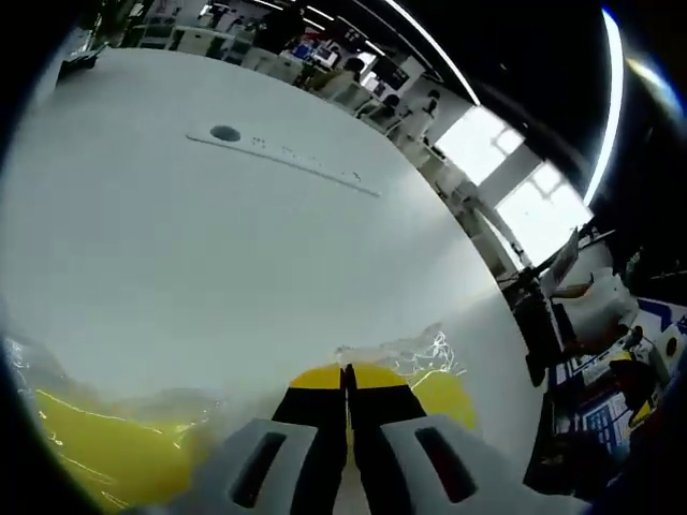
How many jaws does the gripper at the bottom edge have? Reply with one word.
Two

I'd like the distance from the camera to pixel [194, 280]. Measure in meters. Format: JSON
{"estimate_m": 0.111}

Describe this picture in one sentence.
A gripper hovers over a large white table with yellow items in clear plastic near its jaws, and an office-like room with people is in the background.

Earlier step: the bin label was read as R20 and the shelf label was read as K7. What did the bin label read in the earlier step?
The bin label read R20.

